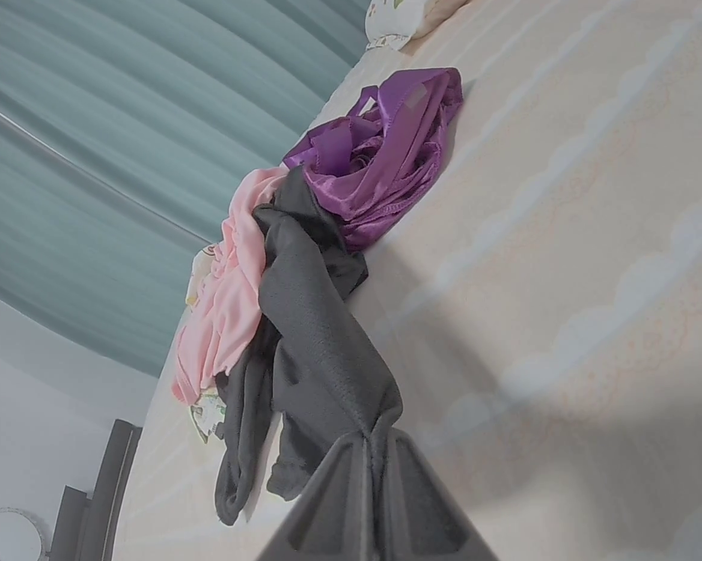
1. Distance of pixel column 83, row 203 from the lens? A rough figure will do. Tell me briefly.
Depth: 1447 millimetres.
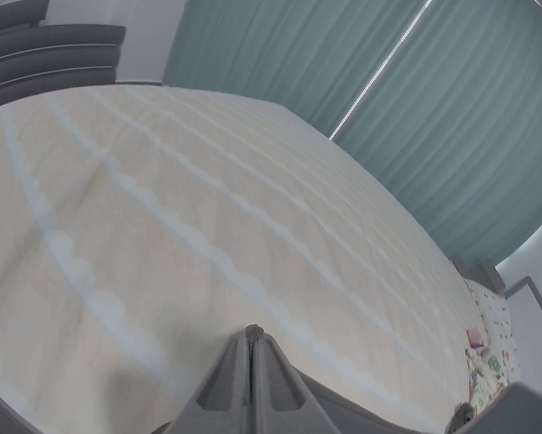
2. Distance of pixel column 158, row 96 from the lens? A rough figure will do. Tell me briefly.
Depth: 316 millimetres.
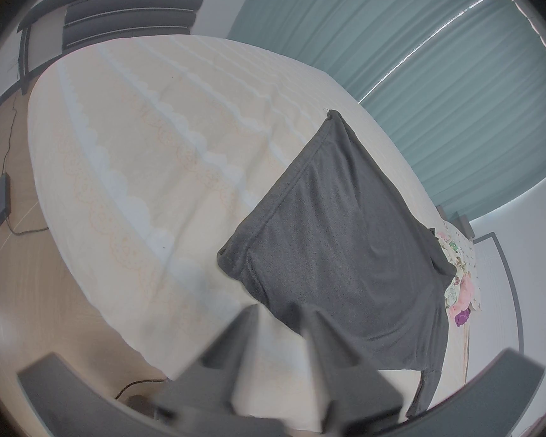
3. Distance of pixel column 192, row 263 from the lens? A rough figure will do. Tell me briefly.
Depth: 94 millimetres.
